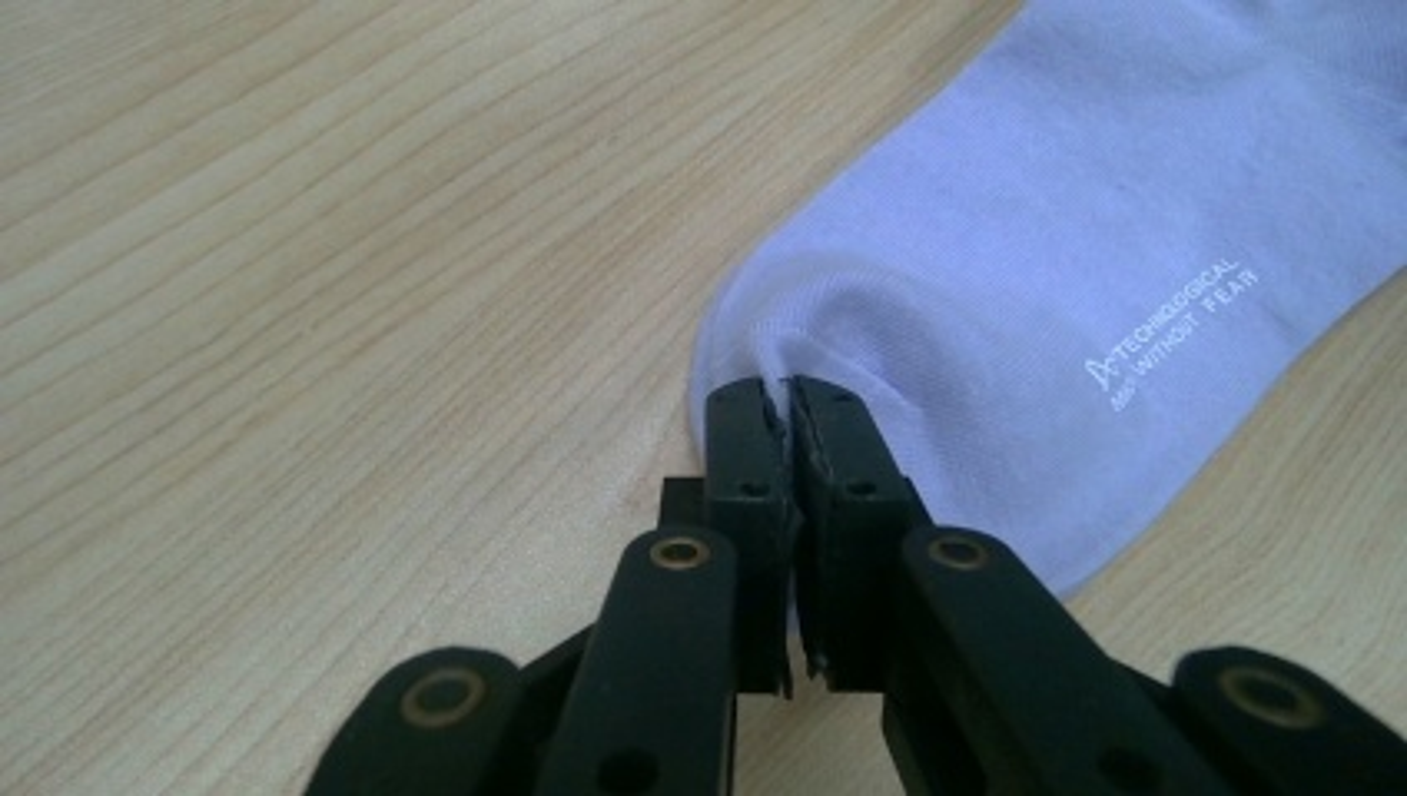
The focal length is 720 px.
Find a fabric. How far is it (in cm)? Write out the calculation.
Location: (1073, 263)
Opposite edges: (932, 104), (1242, 414)
Span in the image = √((1242 − 932)² + (414 − 104)²) = 438 px
Physical span ≈ 8.2 cm
Distance from the camera = focal length × physical span ÷ span in the image = 720 × 8.2 ÷ 438 = 13.5 cm
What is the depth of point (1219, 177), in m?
0.142
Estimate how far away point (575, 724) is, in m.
0.052
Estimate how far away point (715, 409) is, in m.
0.094
